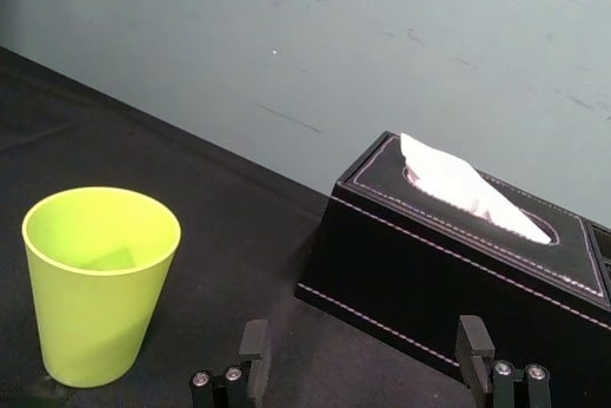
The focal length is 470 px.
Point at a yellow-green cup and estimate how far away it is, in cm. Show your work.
Position in the image: (100, 243)
Edges: (94, 188), (124, 373)
Size in pixels = sqrt((124 - 94)^2 + (373 - 188)^2) = 187 px
Physical size ≈ 9.3 cm
Depth = focal length * physical size / size in pixels = 470 * 9.3 / 187 = 23.4 cm
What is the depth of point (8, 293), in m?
0.255
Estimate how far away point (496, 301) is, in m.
0.272
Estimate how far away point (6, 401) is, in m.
0.208
